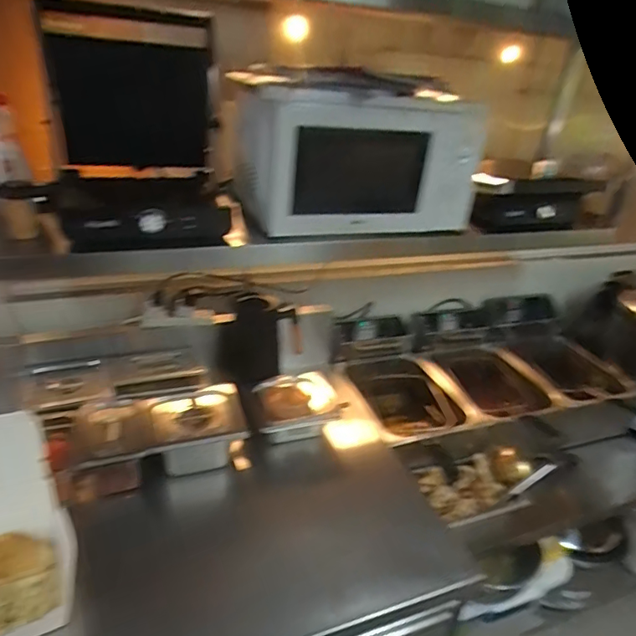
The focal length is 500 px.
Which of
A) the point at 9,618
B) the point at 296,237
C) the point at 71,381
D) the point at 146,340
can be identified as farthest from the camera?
the point at 146,340

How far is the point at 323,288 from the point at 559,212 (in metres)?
0.587

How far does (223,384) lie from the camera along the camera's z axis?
1040mm

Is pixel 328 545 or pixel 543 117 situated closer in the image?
pixel 328 545

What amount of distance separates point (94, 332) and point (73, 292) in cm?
11.0

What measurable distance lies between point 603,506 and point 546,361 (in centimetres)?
44.4

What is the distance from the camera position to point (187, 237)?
85.9 centimetres

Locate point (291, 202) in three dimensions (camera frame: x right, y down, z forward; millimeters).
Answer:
(-48, -209, 915)

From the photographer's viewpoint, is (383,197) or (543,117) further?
(543,117)

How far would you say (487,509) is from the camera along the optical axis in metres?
1.077

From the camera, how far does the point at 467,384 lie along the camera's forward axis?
4.803 ft

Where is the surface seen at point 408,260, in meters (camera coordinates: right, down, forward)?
(0.246, -0.155, 1.364)

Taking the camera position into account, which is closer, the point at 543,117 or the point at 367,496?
the point at 367,496

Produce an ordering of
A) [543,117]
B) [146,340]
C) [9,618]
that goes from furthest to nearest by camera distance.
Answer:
[543,117] > [146,340] > [9,618]

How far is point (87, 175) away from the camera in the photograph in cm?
102.6

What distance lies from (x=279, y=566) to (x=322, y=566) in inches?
3.39

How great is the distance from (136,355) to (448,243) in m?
0.845

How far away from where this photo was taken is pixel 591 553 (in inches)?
58.57

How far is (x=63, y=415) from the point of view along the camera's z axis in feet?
3.055

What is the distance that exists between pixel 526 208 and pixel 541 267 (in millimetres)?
694

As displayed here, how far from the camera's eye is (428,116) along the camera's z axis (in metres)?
0.911

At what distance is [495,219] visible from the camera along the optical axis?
1.103m

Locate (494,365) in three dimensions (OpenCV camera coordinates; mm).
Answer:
(513, 137, 1459)
